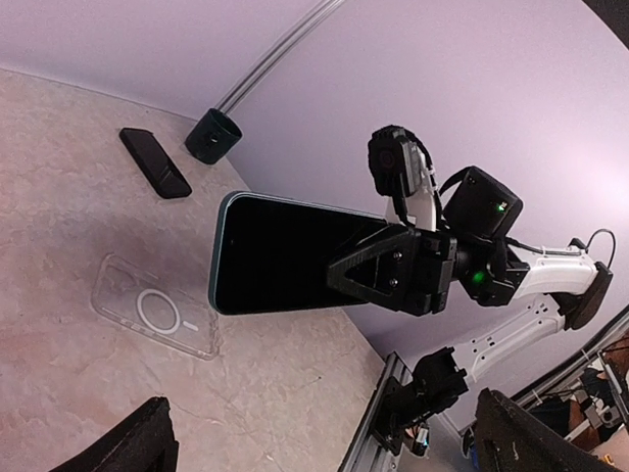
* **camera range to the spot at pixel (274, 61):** 0.833 meters
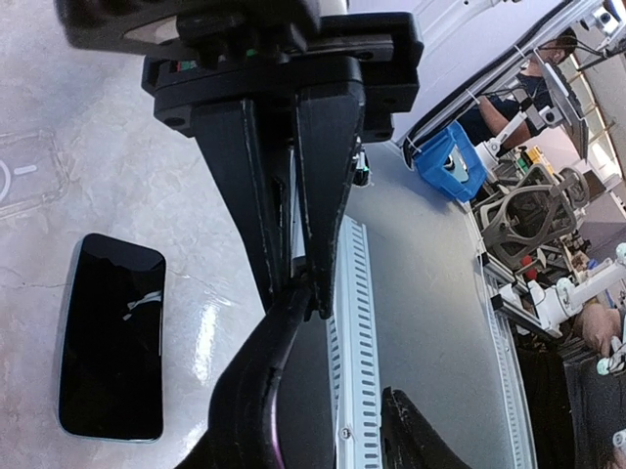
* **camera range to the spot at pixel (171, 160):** 0.322 meters
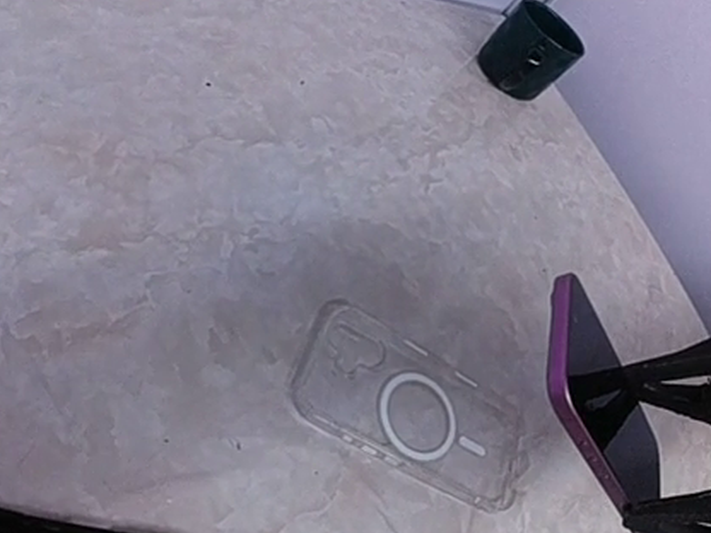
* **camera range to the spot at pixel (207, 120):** 0.394 meters
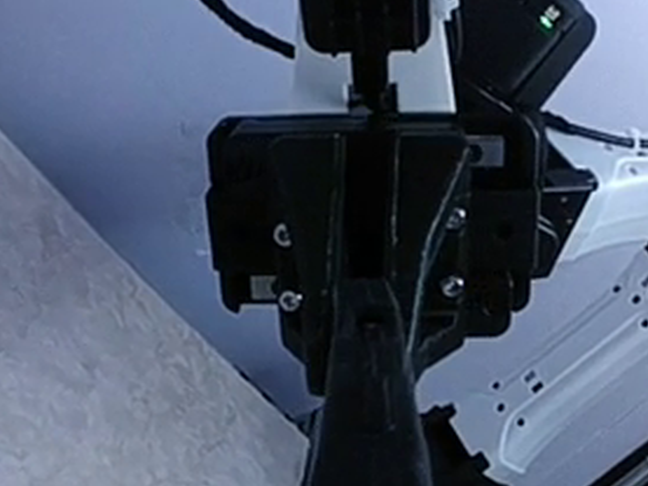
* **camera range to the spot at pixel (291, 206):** 0.226 meters
